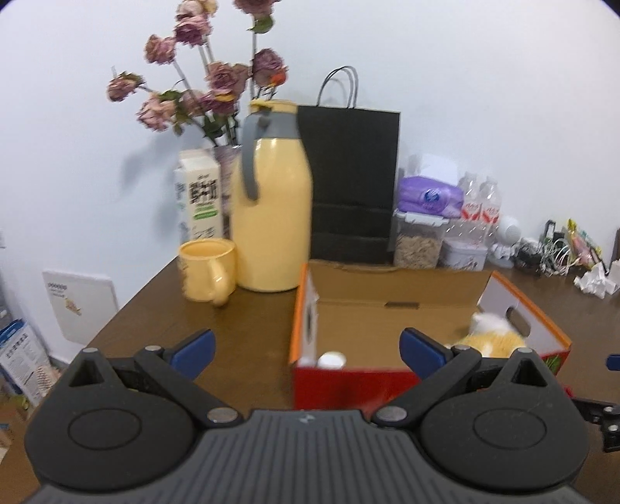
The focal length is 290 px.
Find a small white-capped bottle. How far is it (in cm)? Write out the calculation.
Pixel: (331, 359)
Opposite edges: (317, 360), (346, 360)
Apparent size = 346 - 317 = 29 px
Actual size ≈ 3.3 cm
Distance from the camera = focal length × actual size / apparent size = 290 × 3.3 / 29 = 33.0 cm
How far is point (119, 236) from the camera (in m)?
0.736
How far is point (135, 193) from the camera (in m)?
0.688
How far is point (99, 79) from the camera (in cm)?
56.0
